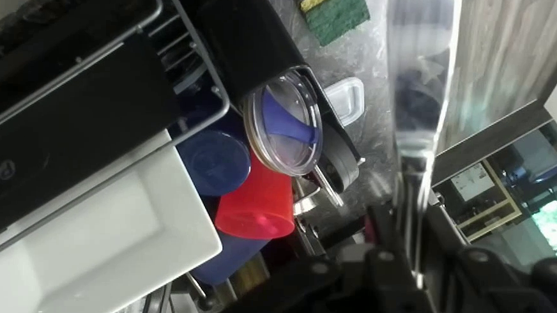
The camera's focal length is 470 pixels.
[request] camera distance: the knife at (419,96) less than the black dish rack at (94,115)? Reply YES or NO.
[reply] YES
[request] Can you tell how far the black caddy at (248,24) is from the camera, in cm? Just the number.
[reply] 35.7
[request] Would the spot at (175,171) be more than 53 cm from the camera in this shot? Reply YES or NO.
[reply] NO
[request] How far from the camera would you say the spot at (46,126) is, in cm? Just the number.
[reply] 37.7
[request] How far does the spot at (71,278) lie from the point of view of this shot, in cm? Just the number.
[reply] 35.4
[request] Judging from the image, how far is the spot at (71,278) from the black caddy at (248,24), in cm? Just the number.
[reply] 22.6
